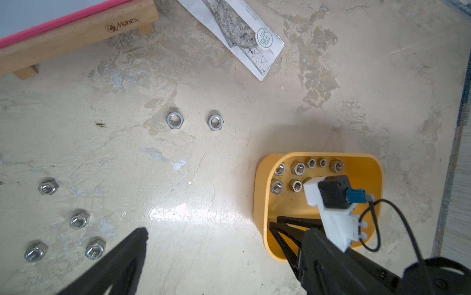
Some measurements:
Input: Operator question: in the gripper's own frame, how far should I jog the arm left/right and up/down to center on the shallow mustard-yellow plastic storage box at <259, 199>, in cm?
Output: right: 5.2 cm and down: 11.2 cm
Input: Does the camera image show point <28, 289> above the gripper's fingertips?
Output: no
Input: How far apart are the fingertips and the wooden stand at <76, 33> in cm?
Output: 23.6 cm
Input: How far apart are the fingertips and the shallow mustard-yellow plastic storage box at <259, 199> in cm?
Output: 18.8 cm
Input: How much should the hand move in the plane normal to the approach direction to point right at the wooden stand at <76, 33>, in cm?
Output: left: 15.8 cm and up: 10.6 cm
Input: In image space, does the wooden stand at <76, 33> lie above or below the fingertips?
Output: above
